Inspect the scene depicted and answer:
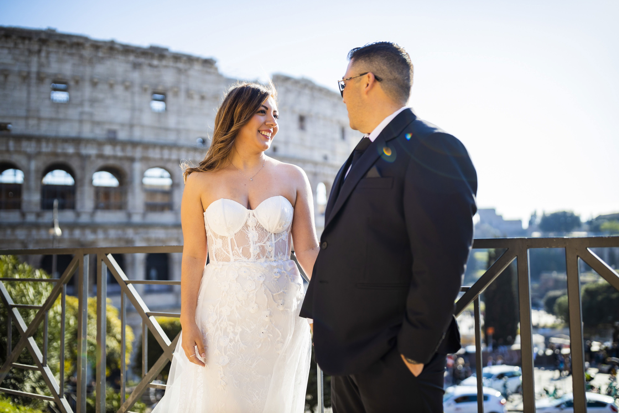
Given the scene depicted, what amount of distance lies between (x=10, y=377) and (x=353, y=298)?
892 cm

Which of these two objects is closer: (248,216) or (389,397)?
(389,397)

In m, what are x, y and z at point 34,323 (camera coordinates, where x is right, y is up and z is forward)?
(-2.35, -1.00, 3.65)

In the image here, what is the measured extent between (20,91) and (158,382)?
2581 centimetres

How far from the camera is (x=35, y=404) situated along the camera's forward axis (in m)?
5.62

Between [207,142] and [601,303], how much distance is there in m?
32.0

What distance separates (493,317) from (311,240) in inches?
1299

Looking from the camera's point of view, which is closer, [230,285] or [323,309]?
[323,309]

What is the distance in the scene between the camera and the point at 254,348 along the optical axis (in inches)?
87.4

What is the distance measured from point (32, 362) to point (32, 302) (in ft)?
4.17

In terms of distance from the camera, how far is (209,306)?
2.30 metres

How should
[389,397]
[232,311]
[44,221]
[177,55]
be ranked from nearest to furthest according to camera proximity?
1. [389,397]
2. [232,311]
3. [44,221]
4. [177,55]

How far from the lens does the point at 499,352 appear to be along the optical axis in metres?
29.8

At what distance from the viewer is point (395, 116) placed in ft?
5.65

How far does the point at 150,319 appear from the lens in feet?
10.2

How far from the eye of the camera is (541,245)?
2.13 meters

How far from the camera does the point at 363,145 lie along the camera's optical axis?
176 centimetres

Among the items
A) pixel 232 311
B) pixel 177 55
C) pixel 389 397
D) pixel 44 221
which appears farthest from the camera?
pixel 177 55

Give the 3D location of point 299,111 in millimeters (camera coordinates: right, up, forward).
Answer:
(-732, 6943, 31359)

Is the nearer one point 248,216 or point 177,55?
point 248,216

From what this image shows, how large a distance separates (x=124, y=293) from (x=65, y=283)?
60 centimetres

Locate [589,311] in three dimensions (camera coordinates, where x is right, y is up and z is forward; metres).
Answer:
(22.57, -8.51, 34.53)

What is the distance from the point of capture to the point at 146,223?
24.3 m
